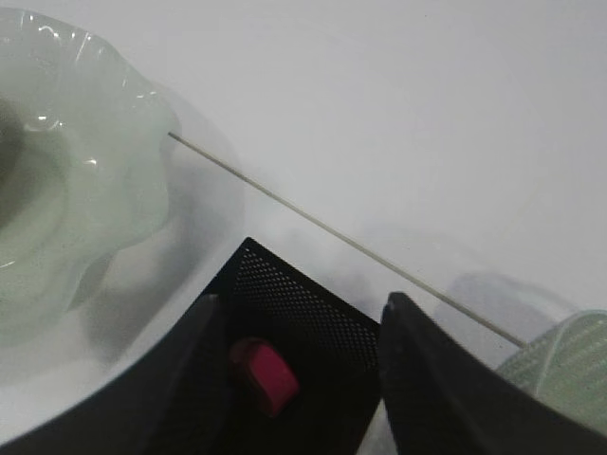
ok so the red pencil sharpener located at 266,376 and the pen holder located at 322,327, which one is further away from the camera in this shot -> the red pencil sharpener
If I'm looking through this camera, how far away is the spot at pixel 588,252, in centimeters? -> ~35.3 centimeters
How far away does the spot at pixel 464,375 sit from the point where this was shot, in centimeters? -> ~8.0 centimeters
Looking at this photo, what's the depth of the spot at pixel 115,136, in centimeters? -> ~28.9 centimeters
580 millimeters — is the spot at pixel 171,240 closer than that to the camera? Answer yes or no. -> yes
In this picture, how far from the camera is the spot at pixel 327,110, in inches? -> ~14.8 inches
